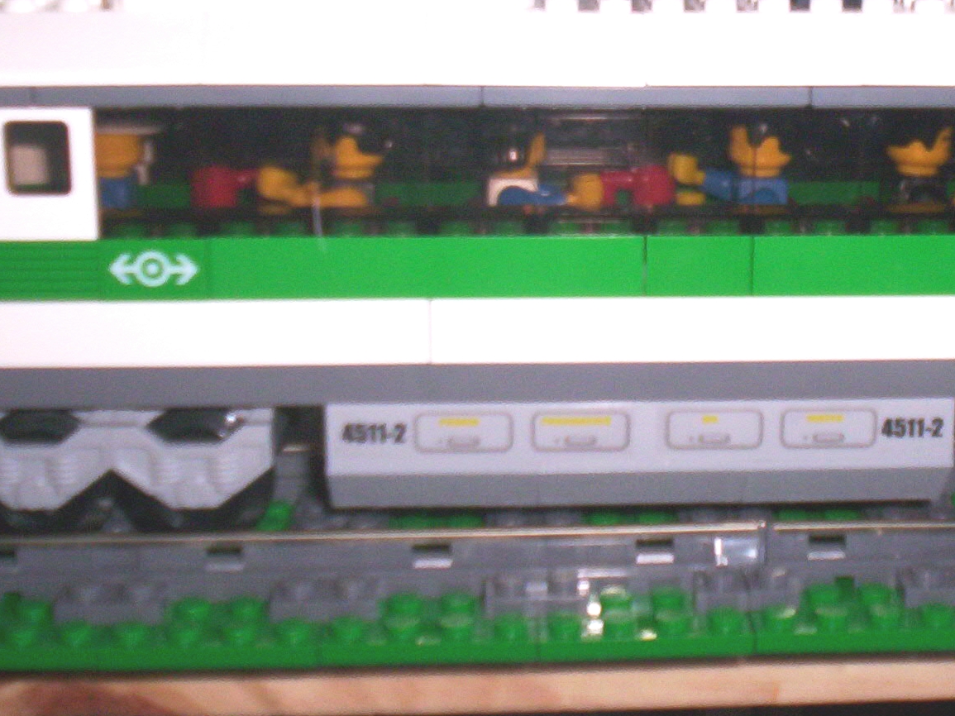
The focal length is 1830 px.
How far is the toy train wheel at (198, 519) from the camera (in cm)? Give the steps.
Endpoints: (117, 505), (271, 498)
Real size ≈ 2.4 cm
Size in the image = √((271 − 117)² + (505 − 498)²) = 154 px
Depth = focal length × real size / size in the image = 1830 × 2.4 / 154 = 28.5 cm
